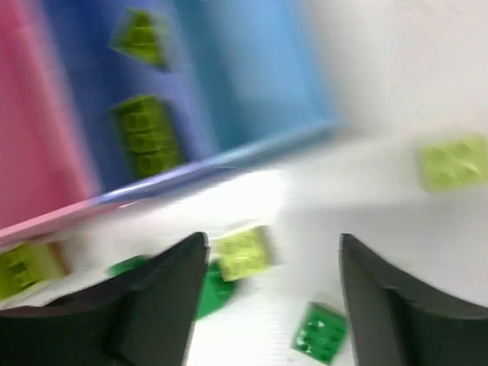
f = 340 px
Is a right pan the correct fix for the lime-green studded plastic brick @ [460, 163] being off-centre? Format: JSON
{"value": "yes"}
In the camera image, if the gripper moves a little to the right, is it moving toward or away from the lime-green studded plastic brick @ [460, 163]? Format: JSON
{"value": "toward"}
